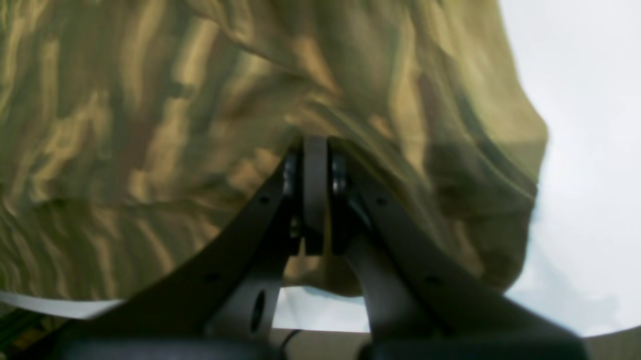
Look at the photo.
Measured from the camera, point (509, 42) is 10 cm away.
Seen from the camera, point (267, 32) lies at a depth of 11 cm.
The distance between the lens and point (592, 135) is 10 cm.
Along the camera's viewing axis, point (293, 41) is 11 cm out.
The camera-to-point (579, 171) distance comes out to 10 cm.
